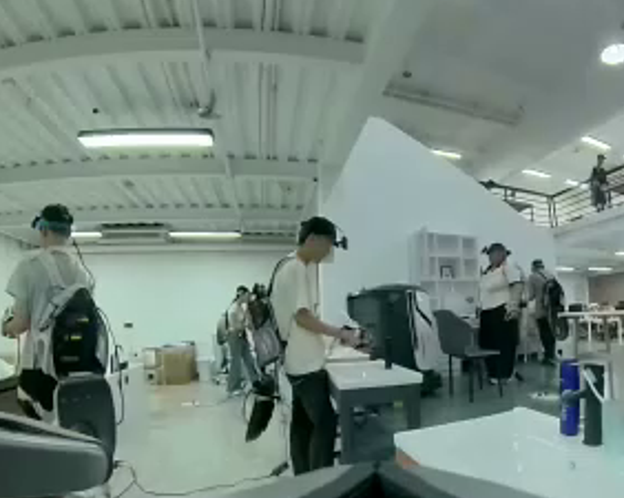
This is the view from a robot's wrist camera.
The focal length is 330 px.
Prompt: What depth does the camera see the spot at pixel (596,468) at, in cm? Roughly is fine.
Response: Seen from the camera, the spot at pixel (596,468) lies at a depth of 38 cm.

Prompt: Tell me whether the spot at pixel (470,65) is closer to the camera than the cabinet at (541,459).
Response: no

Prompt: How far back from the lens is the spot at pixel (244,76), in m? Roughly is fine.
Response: The spot at pixel (244,76) appears at a camera distance of 2.43 m.

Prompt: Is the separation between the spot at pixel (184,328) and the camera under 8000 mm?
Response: yes

